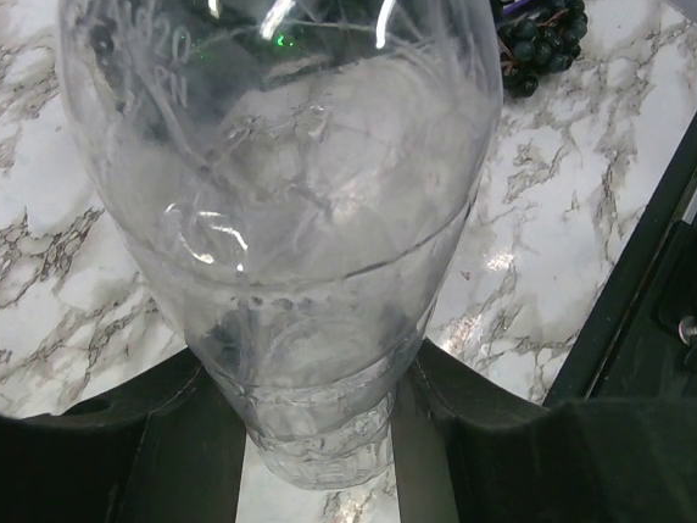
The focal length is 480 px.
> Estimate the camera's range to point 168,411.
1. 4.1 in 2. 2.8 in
2. 2.8 in
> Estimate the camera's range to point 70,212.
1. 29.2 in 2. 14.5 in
2. 14.5 in
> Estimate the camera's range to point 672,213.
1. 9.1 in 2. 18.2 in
2. 18.2 in
